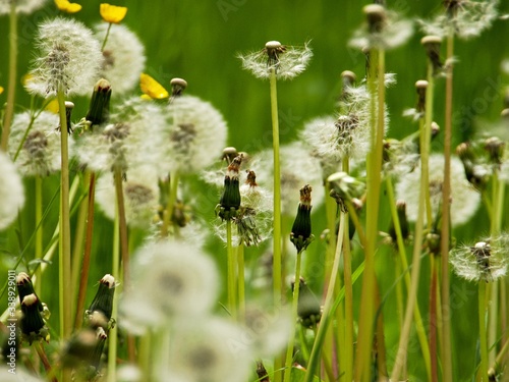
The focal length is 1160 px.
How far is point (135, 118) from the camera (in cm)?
67.0
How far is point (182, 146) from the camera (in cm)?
62.5
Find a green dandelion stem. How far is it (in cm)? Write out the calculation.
Location: (231, 273)
Endpoints: (228, 219), (234, 319)
Apparent size = sqrt((234 - 228)**2 + (319 - 219)**2) = 100 px
Physical size ~ 5.8 cm
Depth = focal length * physical size / apparent size = 1160 * 5.8 / 100 = 67.3 cm
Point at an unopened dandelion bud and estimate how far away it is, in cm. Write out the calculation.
Location: (302, 221)
Endpoints: (299, 252), (306, 184)
Apparent size = sqrt((306 - 299)**2 + (252 - 184)**2) = 68 px
Physical size ~ 3.8 cm
Depth = focal length * physical size / apparent size = 1160 * 3.8 / 68 = 64.8 cm
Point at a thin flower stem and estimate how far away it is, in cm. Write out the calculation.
Location: (65, 226)
Endpoints: (61, 88), (65, 336)
Apparent size = sqrt((65 - 61)**2 + (336 - 88)**2) = 248 px
Physical size ~ 12.9 cm
Depth = focal length * physical size / apparent size = 1160 * 12.9 / 248 = 60.3 cm
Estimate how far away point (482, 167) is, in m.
0.731
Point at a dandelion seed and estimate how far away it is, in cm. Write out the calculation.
Location: (169, 285)
Endpoints: (123, 317), (209, 258)
Apparent size = sqrt((209 - 123)**2 + (317 - 258)**2) = 104 px
Physical size ~ 3.8 cm
Depth = focal length * physical size / apparent size = 1160 * 3.8 / 104 = 42.4 cm
